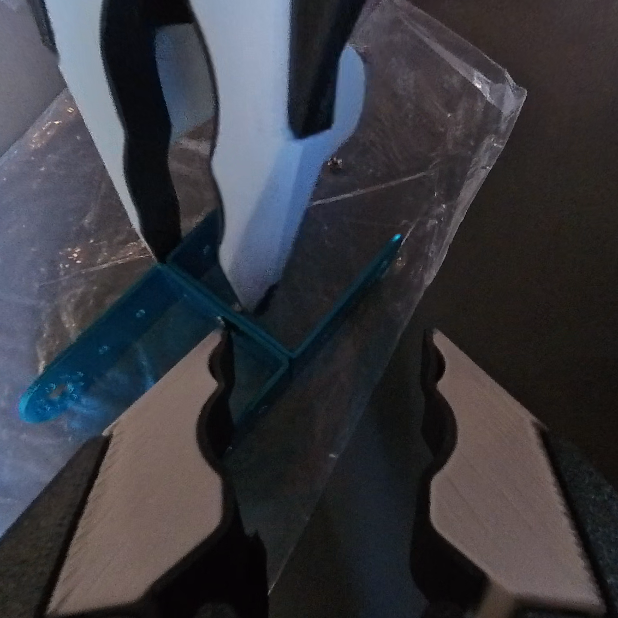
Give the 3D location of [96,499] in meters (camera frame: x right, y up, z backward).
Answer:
(-0.036, -0.034, -0.074)

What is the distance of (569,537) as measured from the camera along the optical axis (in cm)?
6.3

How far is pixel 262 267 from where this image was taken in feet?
0.431

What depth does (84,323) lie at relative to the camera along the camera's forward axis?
168mm

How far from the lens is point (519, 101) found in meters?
0.218

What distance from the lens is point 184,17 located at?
13.4cm

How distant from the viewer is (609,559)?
59 millimetres

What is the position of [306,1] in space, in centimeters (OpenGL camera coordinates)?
(0.0, 5.2, -8.7)

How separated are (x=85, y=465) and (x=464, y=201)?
0.571 feet

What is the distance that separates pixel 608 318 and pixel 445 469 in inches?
5.58

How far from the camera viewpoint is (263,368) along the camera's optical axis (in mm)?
163

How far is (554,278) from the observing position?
0.597ft

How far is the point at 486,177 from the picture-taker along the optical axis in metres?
0.201

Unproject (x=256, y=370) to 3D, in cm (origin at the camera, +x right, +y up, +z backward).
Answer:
(-1.9, -2.5, -16.3)
